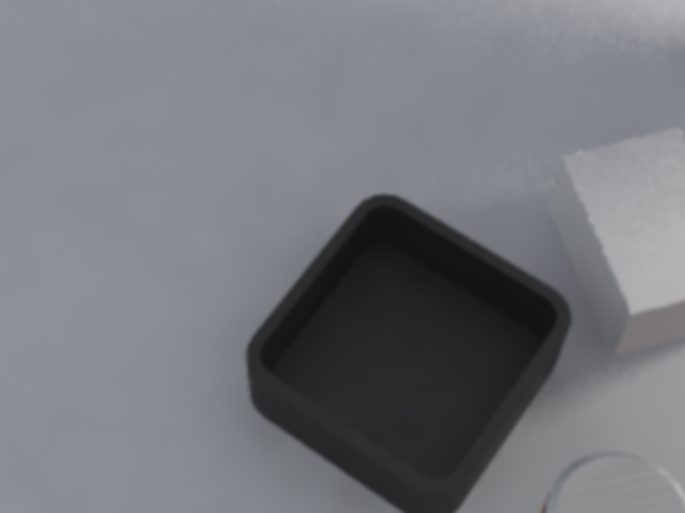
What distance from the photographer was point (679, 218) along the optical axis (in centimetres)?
78.9

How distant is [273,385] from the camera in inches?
29.35

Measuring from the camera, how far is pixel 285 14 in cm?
92.0

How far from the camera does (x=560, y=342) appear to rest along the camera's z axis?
29.96 inches

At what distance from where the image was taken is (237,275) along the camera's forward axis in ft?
2.723

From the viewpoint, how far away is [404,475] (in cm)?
72.5

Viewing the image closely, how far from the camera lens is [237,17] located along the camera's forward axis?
0.918 meters

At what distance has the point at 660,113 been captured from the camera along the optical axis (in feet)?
2.916
